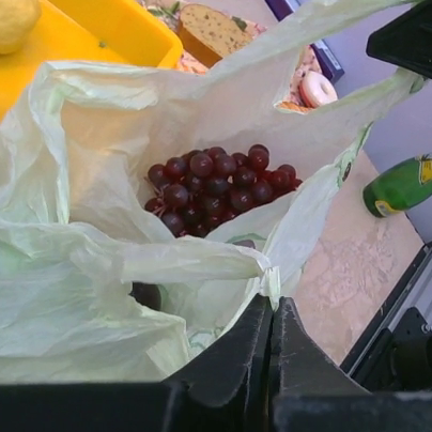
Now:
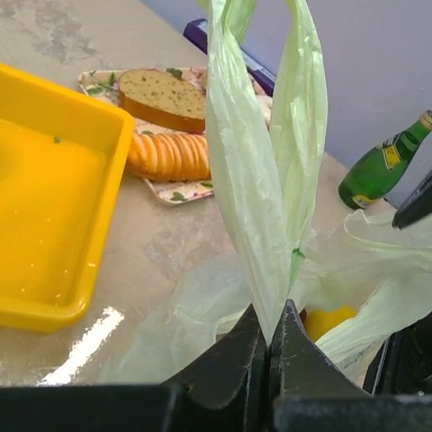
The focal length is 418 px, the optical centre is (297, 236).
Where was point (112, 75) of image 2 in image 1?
[177, 3]
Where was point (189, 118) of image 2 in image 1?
hidden
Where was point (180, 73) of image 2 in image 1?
[244, 25]
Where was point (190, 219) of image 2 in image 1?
hidden
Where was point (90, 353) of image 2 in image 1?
hidden
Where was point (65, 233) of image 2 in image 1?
hidden
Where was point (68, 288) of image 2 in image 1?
hidden
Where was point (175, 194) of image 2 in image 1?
hidden
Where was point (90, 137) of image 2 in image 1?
[135, 52]
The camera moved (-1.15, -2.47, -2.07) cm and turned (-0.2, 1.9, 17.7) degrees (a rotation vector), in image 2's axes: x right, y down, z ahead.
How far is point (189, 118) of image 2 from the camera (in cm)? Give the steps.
In image 1: hidden, so can't triangulate
Depth ≈ 54.6 cm
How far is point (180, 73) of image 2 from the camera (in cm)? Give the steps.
In image 1: (244, 25)
Lens distortion: small
With the camera's turn undone = (244, 25) rotated by (0.2, -1.9, -17.7) degrees = (167, 50)
Parallax in y = 50 - 73 = -23 px
Pixels from centre = 50 - 236 = -186 px
Depth = (focal length * move down - pixels from centre * move ahead) / parallax = (418 * (-2.47) - (-186) * (-2.07)) / (-23) = (-1032.46 - 385.02) / (-23) = -1417.48 / (-23) = 61.6 cm
